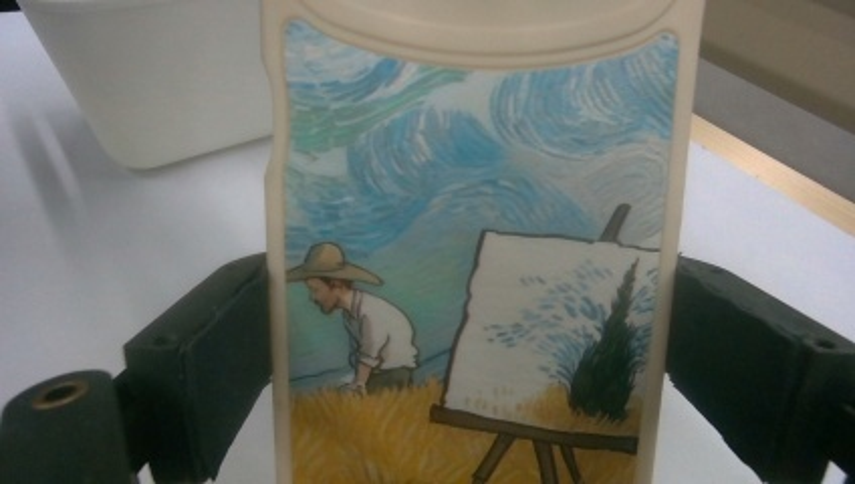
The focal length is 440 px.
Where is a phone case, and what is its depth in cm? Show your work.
Pixel: (476, 172)
Edge pixels: (269, 242), (676, 242)
Size in pixels = 676 - 269 = 407 px
Actual size: about 7.4 cm
Distance from the camera = focal length * actual size / size in pixels = 440 * 7.4 / 407 = 8.0 cm
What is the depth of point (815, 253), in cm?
28.9
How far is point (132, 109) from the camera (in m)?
0.213
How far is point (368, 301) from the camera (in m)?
0.079
